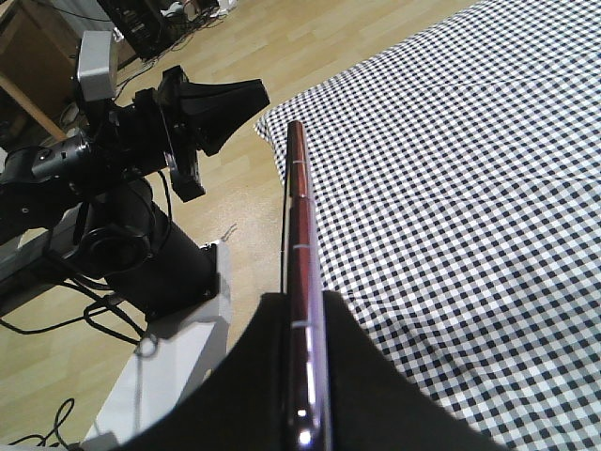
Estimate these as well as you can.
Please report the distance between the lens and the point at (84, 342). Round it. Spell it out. sixty-eight inches
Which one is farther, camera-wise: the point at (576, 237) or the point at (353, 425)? the point at (576, 237)
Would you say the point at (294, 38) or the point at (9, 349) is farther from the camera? the point at (294, 38)
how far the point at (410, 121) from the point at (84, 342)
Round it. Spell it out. fifty-seven inches
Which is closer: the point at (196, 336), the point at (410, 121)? the point at (196, 336)
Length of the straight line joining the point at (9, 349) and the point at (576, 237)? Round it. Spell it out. eighty-one inches
